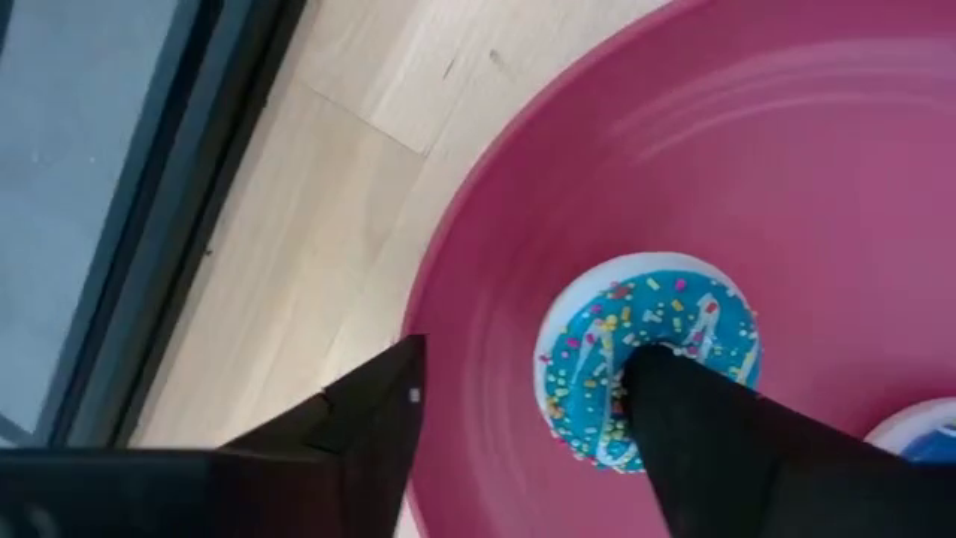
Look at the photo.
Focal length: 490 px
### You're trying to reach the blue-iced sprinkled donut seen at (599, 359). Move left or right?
Right, no doubt.

